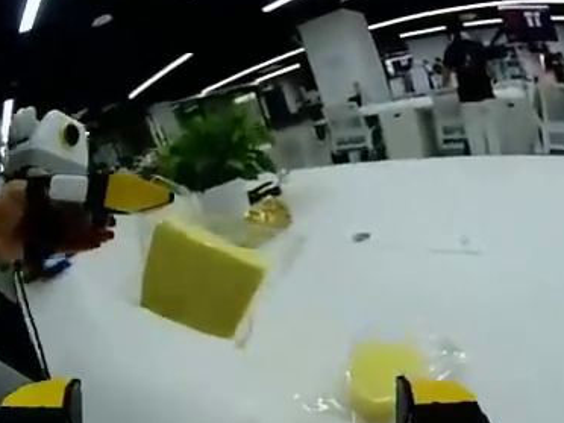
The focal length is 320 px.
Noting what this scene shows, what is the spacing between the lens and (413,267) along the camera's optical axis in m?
0.485

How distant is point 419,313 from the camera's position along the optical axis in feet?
1.257

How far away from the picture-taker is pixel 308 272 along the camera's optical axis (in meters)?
0.570

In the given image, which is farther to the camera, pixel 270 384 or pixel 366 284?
pixel 366 284

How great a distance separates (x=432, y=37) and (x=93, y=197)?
631.3 centimetres

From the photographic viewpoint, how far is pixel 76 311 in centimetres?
65.5

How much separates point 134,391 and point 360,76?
5796 millimetres

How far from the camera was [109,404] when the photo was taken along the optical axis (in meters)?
0.342

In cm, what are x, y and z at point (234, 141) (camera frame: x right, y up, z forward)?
(-12.8, 19.3, 86.2)

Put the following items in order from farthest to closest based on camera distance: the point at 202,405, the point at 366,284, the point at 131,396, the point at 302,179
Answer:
the point at 302,179 > the point at 366,284 > the point at 131,396 > the point at 202,405

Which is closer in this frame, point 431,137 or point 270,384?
point 270,384

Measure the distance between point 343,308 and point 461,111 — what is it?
2.656 metres

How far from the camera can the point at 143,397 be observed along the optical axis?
0.349 m

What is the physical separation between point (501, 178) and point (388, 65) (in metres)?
5.344

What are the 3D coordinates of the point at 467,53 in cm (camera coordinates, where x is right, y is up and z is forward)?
(158.4, 133.0, 211.2)

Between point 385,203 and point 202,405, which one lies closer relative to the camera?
point 202,405

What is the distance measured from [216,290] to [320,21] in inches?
237.33

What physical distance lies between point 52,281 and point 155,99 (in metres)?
4.801

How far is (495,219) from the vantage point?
0.537 m

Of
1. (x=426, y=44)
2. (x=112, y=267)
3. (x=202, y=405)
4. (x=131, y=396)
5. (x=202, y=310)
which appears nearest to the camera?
(x=202, y=310)

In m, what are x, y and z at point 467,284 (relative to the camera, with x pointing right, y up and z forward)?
(0.273, -0.097, 0.401)

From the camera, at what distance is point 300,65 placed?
5.320 metres

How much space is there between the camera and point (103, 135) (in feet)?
15.748
